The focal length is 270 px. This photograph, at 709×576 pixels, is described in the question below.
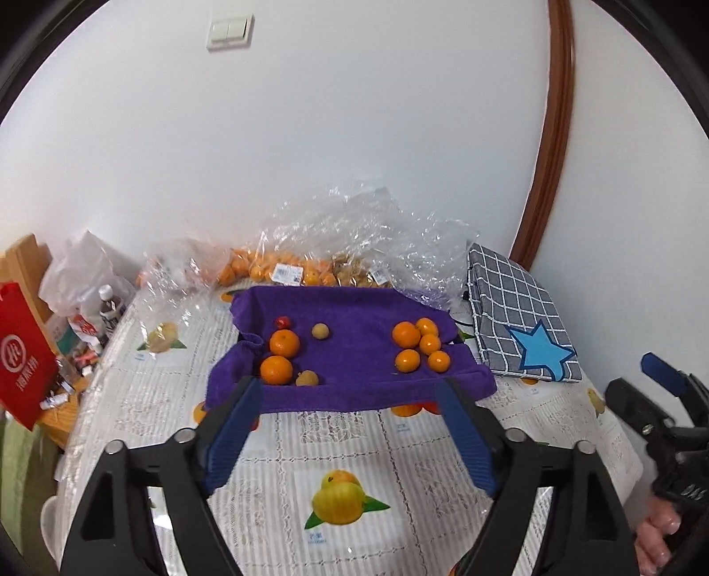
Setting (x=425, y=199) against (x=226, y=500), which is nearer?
(x=226, y=500)

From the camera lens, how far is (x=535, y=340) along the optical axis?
17.33 inches

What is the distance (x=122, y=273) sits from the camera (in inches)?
20.81

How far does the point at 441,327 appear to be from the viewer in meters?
0.440

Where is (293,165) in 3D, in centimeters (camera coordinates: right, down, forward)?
(-11.6, -28.9, 49.4)

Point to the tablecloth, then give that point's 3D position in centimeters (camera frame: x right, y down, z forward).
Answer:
(355, 465), at (0.5, 17.3, 26.2)

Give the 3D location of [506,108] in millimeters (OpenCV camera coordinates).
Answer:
(388, -494, 459)

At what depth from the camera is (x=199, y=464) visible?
6.1 centimetres

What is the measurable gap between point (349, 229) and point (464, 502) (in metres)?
0.504

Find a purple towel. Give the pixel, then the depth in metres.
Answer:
(355, 355), 0.393 metres

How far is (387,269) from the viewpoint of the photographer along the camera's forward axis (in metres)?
0.502

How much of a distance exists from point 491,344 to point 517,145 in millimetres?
535

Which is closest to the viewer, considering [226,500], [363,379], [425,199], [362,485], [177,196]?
[226,500]

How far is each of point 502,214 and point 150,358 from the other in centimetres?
85.6

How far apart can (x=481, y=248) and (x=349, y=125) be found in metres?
0.396

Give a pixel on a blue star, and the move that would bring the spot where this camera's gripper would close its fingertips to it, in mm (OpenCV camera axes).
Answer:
(544, 353), offset (363, 51, 279)

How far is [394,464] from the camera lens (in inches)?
10.54

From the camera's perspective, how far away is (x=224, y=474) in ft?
0.218

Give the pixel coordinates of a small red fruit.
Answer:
(282, 321)

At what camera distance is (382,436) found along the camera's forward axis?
0.297m

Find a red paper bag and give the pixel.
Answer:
(22, 355)

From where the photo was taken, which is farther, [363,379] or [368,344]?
[368,344]
